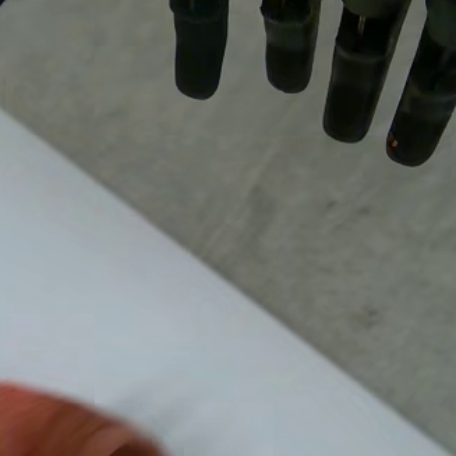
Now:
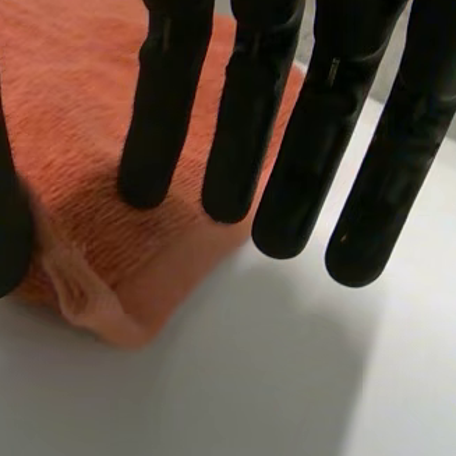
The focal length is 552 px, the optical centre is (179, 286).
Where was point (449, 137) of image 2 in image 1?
out of view
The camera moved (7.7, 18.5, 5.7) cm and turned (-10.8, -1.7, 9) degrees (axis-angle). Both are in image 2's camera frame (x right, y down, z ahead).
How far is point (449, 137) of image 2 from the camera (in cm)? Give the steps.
In image 1: out of view, so can't triangulate
Estimated depth ≈ 56.7 cm
